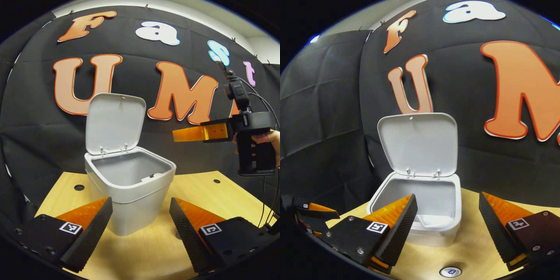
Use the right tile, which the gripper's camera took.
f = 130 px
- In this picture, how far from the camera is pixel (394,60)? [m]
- 0.538 meters
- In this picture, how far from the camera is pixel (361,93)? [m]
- 0.853 meters
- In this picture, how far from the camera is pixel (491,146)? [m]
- 0.426 meters
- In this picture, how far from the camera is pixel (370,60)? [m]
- 0.648 meters
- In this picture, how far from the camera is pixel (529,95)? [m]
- 0.246 meters
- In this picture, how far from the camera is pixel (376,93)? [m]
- 0.725 meters
